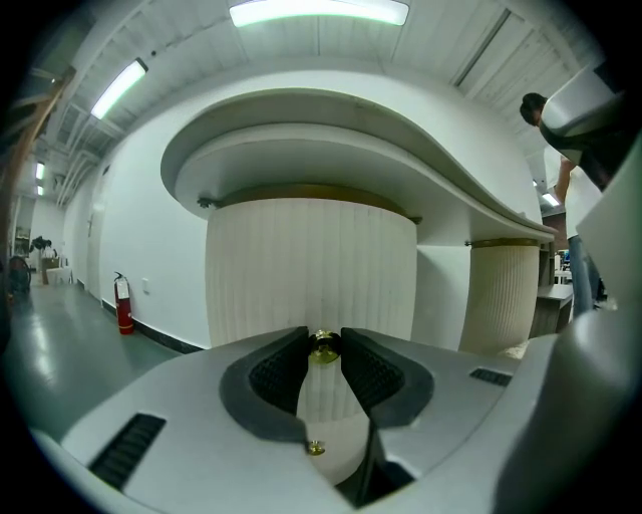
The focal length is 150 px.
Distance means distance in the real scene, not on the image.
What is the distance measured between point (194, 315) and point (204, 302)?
0.128 metres

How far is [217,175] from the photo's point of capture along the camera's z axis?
0.129 meters

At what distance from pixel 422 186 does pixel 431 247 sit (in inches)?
27.96

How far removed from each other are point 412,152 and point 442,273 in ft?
2.642

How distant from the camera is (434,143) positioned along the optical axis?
0.093 metres

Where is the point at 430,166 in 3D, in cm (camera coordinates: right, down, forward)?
(10.9, -9.0, 12.1)

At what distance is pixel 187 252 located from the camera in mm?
673

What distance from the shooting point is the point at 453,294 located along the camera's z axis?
0.658m

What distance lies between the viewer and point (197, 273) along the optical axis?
674 mm

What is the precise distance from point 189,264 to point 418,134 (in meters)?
1.012

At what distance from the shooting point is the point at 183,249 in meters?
0.674

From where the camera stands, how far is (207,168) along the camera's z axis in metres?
0.120

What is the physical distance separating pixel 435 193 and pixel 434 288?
0.724 m

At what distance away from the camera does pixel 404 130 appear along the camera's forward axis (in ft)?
0.287

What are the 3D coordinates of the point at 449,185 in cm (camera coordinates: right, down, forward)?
(14.8, -8.1, 13.6)

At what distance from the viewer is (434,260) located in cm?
67.6

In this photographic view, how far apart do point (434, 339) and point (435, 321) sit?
110 millimetres

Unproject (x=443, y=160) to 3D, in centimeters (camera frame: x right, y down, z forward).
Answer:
(11.7, -9.2, 10.9)
